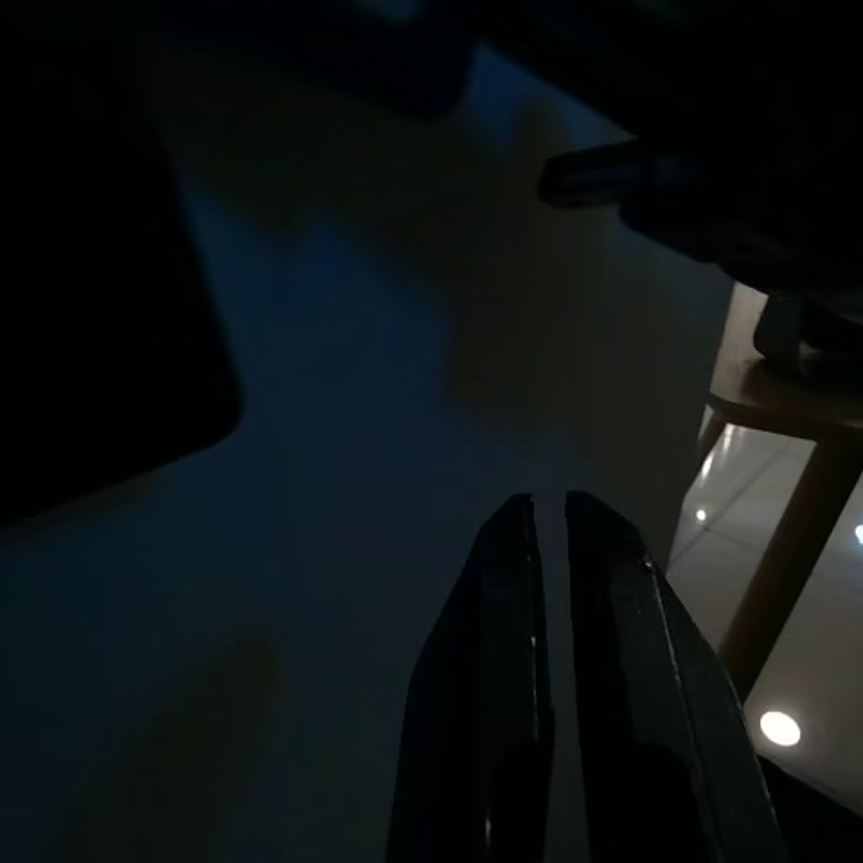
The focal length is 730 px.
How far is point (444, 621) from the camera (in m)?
0.08
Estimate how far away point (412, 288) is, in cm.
16.8
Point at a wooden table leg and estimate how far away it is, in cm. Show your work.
Position in the image: (831, 471)
Endpoints: (764, 555), (808, 577)
Apparent size = √((808 - 764)² + (577 - 555)²) = 49 px
Real size ≈ 4.7 cm
Distance from the camera = focal length · real size / apparent size = 730 · 4.7 / 49 = 70.0 cm
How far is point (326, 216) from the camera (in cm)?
13.7
